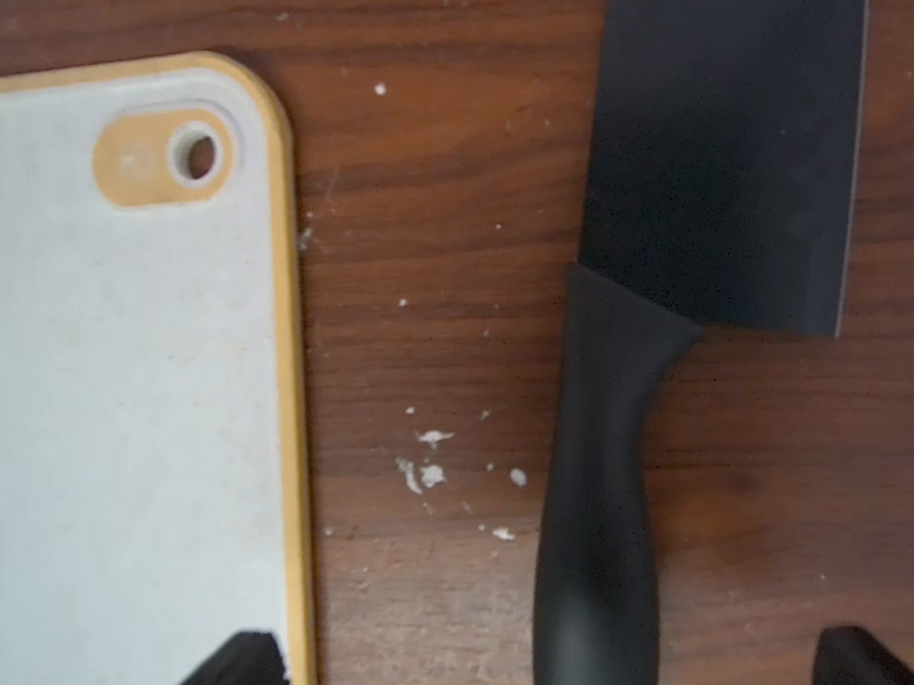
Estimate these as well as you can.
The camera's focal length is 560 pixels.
Q1. I want to know the distance between the gripper fingertips and the knife located at column 702, row 124.
A1. That's about 124 mm.

